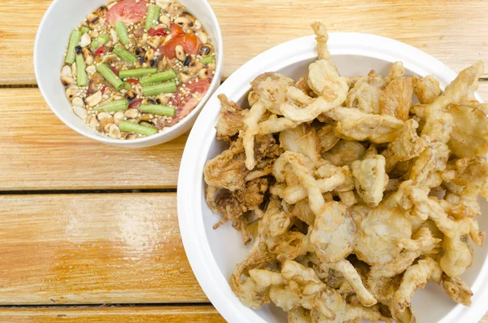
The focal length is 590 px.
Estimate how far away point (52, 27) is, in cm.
38.5
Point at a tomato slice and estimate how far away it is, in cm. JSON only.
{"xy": [184, 41], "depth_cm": 39.7}
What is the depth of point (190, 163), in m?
0.350
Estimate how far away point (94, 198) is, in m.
0.420
